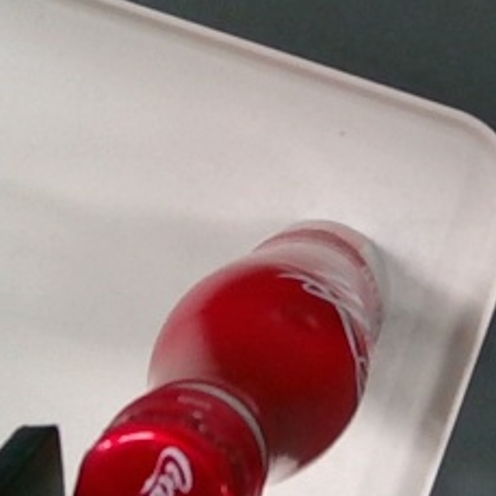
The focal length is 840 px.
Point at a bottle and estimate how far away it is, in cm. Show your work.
Pixel: (263, 354)
Opposite edges: (160, 330), (302, 467)
Size in pixels = √((302 - 160)² + (467 - 330)²) = 197 px
Actual size ≈ 4.8 cm
Depth = focal length × actual size / size in pixels = 840 × 4.8 / 197 = 20.5 cm
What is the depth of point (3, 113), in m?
0.325
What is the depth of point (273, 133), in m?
0.317
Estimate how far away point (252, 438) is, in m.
0.149
